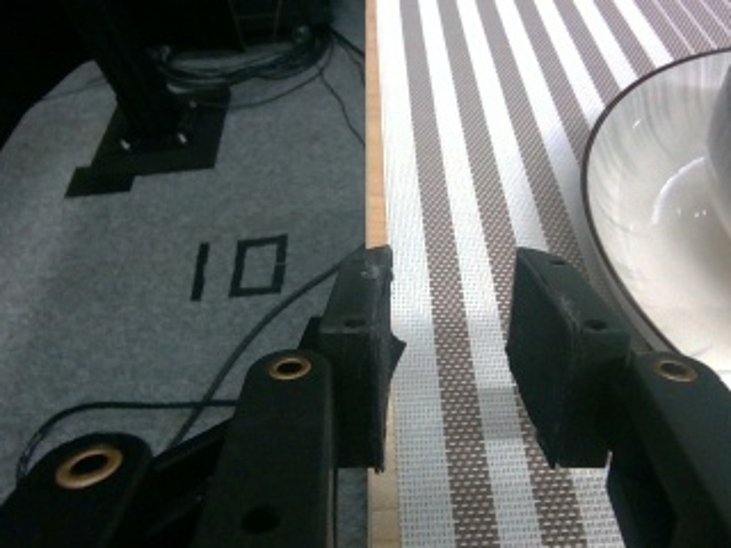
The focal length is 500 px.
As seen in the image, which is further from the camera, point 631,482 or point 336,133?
point 336,133

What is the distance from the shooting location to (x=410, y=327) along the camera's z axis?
167 mm

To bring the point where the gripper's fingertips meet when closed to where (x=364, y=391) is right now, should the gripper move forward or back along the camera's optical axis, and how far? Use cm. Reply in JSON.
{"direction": "back", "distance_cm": 3.4}

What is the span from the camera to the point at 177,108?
126.9 centimetres

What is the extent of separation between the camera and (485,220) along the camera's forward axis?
7.52 inches

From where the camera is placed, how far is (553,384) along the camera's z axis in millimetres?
79

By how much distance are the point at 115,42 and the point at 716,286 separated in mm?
1192

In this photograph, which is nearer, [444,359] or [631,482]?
[631,482]

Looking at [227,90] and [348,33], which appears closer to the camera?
[227,90]

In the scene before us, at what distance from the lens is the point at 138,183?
119.8 cm

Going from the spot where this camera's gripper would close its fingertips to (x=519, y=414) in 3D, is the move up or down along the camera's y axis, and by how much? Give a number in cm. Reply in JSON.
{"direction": "down", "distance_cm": 3.4}

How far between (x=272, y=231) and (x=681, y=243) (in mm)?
947

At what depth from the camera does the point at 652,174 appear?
0.182m

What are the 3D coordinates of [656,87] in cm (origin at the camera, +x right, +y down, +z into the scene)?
(11.4, -7.3, 18.4)

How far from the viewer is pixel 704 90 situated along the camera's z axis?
188 mm

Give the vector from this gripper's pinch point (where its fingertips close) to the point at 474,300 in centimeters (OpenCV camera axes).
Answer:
(1.9, 0.1, 5.8)

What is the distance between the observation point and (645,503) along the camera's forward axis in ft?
0.200

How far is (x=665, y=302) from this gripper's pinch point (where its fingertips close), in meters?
0.083

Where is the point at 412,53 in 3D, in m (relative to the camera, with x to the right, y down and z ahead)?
(0.026, -0.119, 0.265)

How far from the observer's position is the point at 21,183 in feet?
4.110

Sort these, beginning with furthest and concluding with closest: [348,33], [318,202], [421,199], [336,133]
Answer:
[348,33] > [336,133] > [318,202] > [421,199]

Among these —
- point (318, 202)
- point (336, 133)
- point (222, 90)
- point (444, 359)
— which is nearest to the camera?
point (444, 359)

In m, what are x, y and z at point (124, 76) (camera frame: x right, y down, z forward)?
(-0.517, -0.427, 1.113)

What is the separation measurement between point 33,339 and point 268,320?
17.51 inches

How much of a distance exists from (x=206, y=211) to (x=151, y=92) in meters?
0.312

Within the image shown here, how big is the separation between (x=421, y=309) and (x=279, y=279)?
83.5cm

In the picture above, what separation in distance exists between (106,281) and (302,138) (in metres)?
0.539
